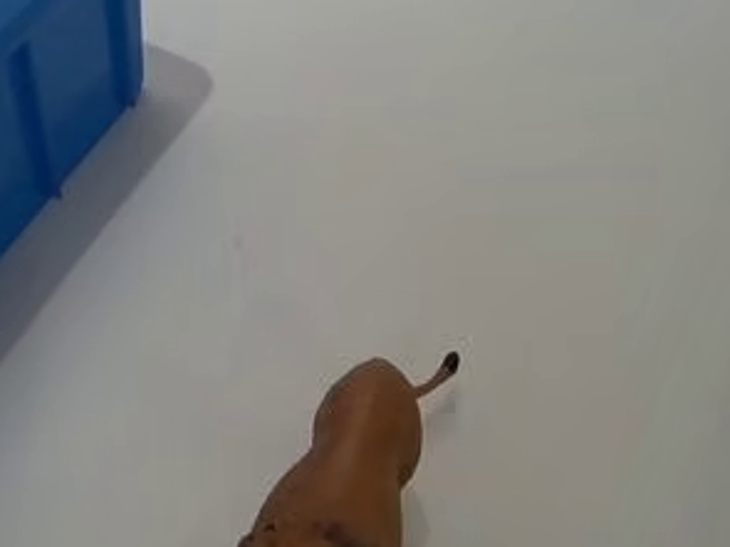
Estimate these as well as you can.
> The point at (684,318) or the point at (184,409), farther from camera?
the point at (684,318)
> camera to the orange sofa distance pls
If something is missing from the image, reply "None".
None
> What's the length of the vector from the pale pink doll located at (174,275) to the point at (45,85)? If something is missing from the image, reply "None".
None
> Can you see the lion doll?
yes
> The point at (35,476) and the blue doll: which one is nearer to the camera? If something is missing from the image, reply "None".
None
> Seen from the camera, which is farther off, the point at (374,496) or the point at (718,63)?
the point at (718,63)
